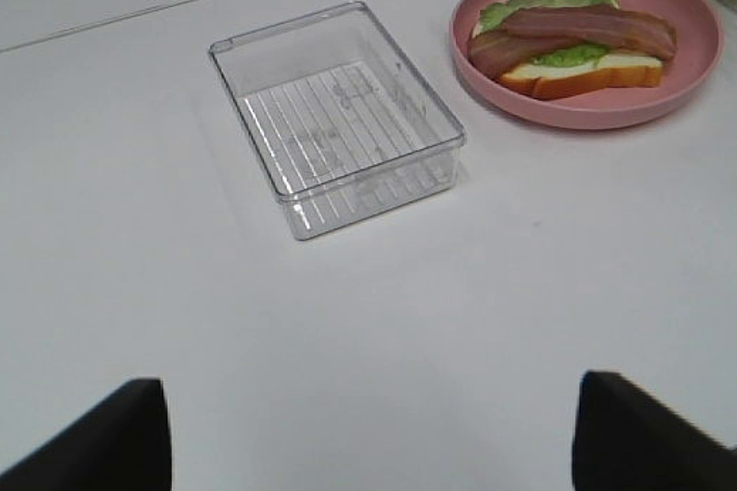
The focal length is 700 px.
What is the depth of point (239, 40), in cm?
55.3
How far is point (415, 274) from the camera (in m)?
0.451
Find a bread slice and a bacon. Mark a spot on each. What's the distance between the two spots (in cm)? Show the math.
Bread slice: pixel (619, 68), depth ≈ 53.7 cm
Bacon: pixel (601, 23), depth ≈ 55.3 cm
Difference across the image ≈ 4.1 cm
Depth difference = 55.3 - 53.7 = 1.6 cm
Straight-line distance = √(difference across the image² + depth difference²) = √(4.1² + 1.6²) = 4.4 cm
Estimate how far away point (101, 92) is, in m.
0.599
